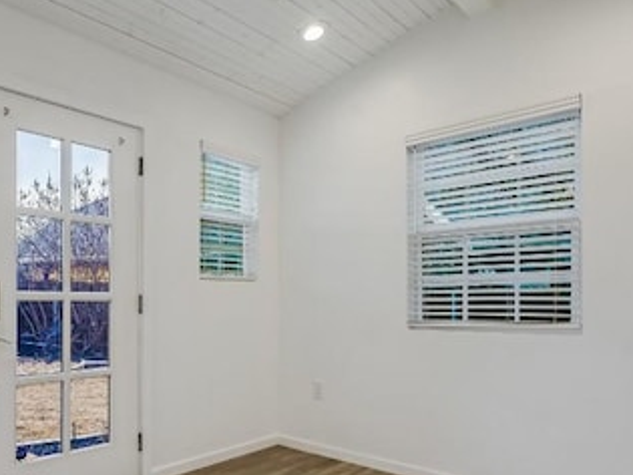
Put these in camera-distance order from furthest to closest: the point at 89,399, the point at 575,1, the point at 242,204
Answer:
the point at 242,204, the point at 575,1, the point at 89,399

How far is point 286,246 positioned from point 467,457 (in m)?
1.98

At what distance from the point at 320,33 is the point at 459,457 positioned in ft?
8.88

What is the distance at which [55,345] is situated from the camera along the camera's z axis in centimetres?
288

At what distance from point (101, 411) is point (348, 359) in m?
1.80

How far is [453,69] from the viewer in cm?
392

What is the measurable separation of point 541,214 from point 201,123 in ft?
7.21

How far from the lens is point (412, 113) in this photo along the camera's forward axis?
159 inches

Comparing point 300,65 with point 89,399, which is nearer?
point 89,399

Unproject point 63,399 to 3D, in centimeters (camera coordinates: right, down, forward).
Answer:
(-141, 90, 288)

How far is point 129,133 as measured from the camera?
345 cm

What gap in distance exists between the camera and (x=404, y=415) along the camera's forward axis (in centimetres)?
382

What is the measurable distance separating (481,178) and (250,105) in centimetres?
174

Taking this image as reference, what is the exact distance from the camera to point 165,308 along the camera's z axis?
11.6 feet

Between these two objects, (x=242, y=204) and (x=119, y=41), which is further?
(x=242, y=204)

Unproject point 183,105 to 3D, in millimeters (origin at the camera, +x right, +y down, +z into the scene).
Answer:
(-915, -873, 3838)

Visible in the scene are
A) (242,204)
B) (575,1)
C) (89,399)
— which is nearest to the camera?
(89,399)

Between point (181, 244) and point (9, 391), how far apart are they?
1477mm

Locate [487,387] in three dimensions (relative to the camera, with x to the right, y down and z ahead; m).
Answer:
(0.99, 0.92, 3.55)

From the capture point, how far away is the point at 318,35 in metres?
3.57

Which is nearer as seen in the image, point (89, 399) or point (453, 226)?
point (89, 399)

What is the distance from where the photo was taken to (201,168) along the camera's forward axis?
3.96 m

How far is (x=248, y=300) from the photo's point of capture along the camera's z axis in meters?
4.22
